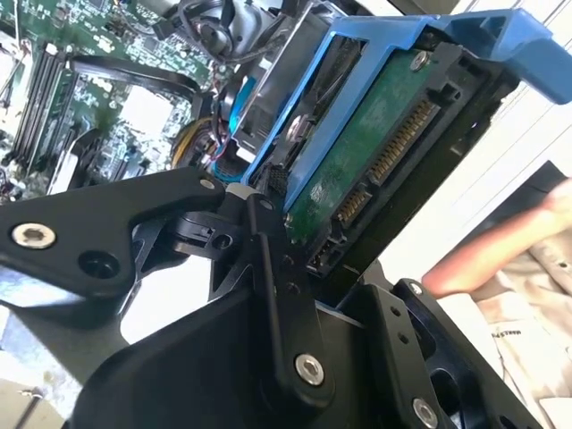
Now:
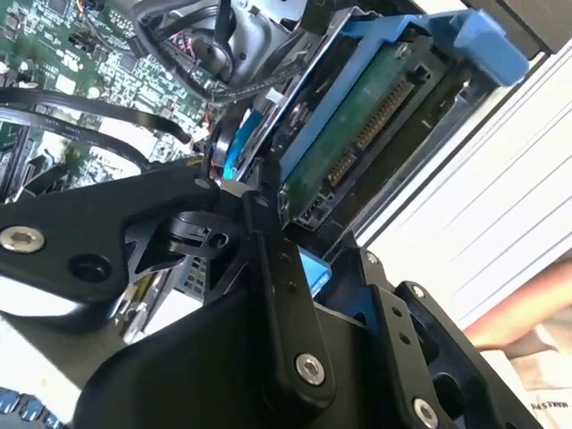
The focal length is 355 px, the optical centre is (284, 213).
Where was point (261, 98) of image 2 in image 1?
[255, 67]
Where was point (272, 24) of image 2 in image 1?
[261, 11]
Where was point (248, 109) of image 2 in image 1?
[246, 75]
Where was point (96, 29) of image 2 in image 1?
[126, 18]
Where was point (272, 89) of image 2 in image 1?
[263, 59]
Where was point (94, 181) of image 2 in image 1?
[121, 144]
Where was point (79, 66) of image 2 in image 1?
[112, 48]
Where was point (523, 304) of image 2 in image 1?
[484, 252]
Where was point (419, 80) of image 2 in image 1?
moved
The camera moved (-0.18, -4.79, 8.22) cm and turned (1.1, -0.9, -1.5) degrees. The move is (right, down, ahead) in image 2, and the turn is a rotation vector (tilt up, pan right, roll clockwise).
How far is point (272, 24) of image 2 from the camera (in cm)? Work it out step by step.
Match in image 1: (261, 11)
Lens distortion: small
Corrected for the turn = (261, 11) rotated by (-1.1, 0.9, 1.5) degrees = (272, 20)
Disparity in y = 20 - 24 = -4 px, too small to triangulate
Depth ~ 27.8 cm
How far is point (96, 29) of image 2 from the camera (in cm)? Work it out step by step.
Match in image 1: (126, 18)
Lens distortion: small
Corrected for the turn = (126, 18) rotated by (-1.1, 0.9, 1.5) degrees = (139, 24)
Disparity in x = 139 - 96 = 43 px
Pixels from centre = 139 - 284 = -145 px
Depth = (focal length * move right - pixels from centre * move ahead) / disparity = (355 * (-0.18) - (-145) * 8.22) / 43 = (-63.9 - (-1191.9)) / 43 = 1128 / 43 = 26.2 cm
